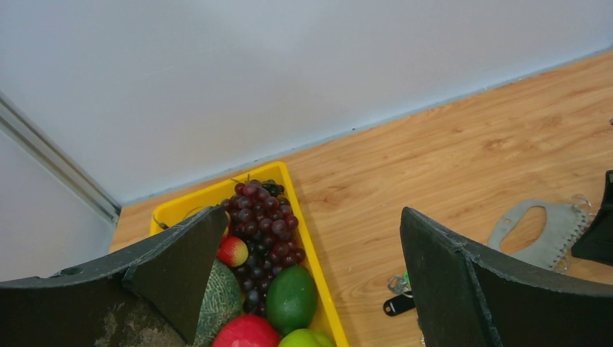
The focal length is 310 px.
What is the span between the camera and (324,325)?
39.3 cm

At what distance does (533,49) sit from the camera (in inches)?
25.33

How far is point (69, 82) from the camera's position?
507 mm

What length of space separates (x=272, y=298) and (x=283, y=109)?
37.1cm

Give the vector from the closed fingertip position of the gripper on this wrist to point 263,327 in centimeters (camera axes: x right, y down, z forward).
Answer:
(-5.5, 15.7, 21.0)

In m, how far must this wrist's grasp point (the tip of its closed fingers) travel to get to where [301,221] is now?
0.310

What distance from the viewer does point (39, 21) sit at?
44.5 cm

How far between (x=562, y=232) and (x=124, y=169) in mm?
763

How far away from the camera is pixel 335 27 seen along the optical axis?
1.760ft

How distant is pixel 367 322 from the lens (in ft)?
1.302

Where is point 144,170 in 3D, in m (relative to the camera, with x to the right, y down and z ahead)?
(-0.352, -0.011, 0.654)

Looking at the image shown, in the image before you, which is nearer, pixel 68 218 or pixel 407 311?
pixel 407 311

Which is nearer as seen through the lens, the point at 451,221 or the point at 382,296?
the point at 382,296

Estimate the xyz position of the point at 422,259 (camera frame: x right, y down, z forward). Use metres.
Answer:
(0.042, 0.031, 0.118)

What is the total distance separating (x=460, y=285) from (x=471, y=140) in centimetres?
55.3

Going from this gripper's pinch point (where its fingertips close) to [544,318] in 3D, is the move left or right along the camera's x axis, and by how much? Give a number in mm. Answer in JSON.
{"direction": "right", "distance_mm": 44}

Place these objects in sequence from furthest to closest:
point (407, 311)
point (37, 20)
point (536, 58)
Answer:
point (536, 58) → point (37, 20) → point (407, 311)

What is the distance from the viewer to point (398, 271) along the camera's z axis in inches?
17.09

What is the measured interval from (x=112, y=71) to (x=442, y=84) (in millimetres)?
622

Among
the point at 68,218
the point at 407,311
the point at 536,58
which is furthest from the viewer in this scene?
the point at 536,58

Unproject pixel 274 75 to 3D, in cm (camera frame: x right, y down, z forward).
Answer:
(-6.9, -18.5, 57.3)

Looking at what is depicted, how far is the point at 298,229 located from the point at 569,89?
60.0 centimetres

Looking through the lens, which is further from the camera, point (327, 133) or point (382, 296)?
point (327, 133)

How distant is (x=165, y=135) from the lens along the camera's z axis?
0.608m

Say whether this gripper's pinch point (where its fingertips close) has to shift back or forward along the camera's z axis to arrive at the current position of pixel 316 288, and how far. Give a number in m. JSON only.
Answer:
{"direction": "forward", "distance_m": 0.254}

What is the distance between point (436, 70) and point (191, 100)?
0.484 meters

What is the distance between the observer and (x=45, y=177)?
557mm
